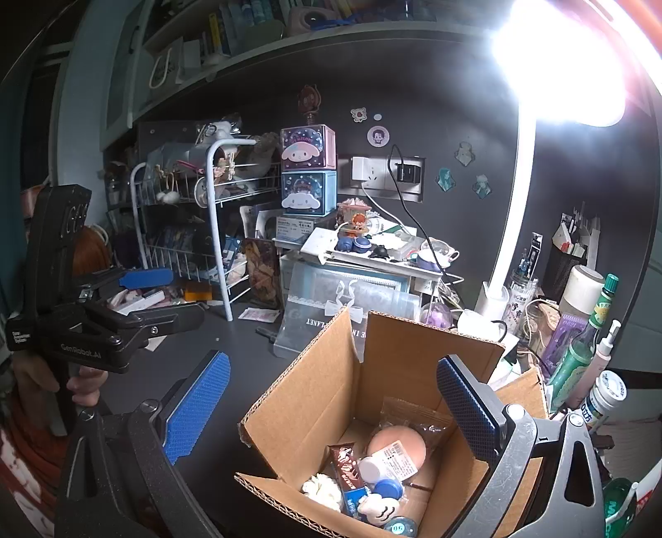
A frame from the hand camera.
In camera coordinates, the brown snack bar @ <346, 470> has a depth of 20.7 centimeters.
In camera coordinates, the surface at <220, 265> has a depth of 46.7 centimeters.
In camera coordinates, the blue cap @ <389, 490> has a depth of 18.9 centimeters.
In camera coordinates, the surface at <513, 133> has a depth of 37.0 centimeters.
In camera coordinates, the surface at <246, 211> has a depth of 57.3 centimeters.
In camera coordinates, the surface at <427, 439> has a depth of 23.5 centimeters.
